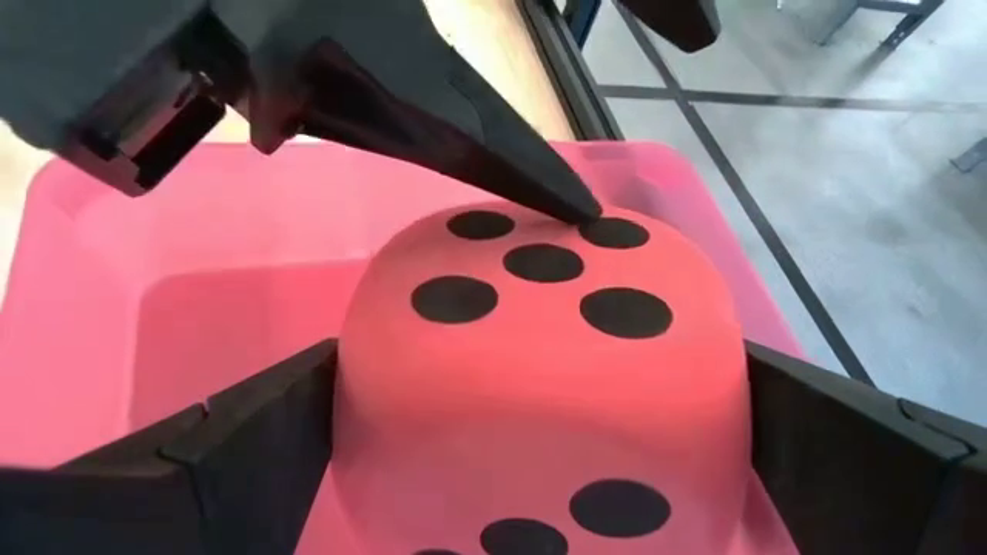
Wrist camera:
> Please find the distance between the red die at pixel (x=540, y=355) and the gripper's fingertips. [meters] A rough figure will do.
approximately 0.03 meters
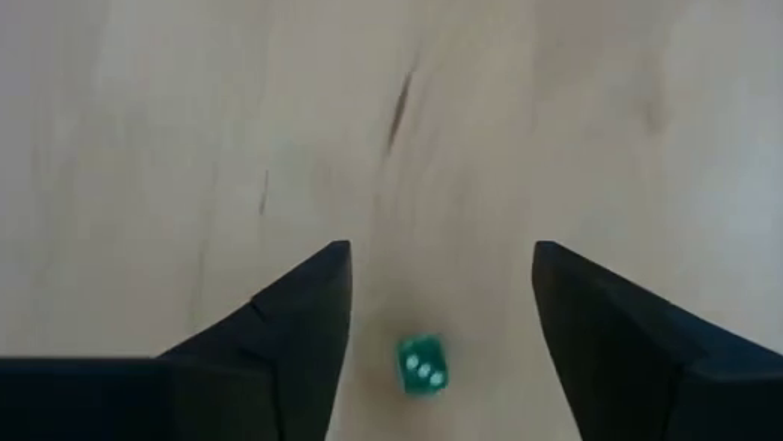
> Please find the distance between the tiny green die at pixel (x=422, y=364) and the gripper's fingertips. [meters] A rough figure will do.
approximately 0.06 meters
